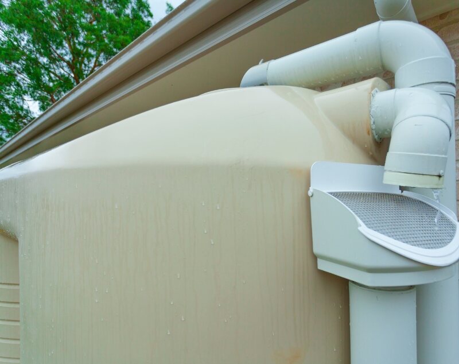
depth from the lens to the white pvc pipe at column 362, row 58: 694 mm
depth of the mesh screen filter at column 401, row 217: 547 mm
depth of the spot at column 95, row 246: 621 mm
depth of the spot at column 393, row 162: 554 mm
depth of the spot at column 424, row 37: 632 mm
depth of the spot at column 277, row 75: 830 mm
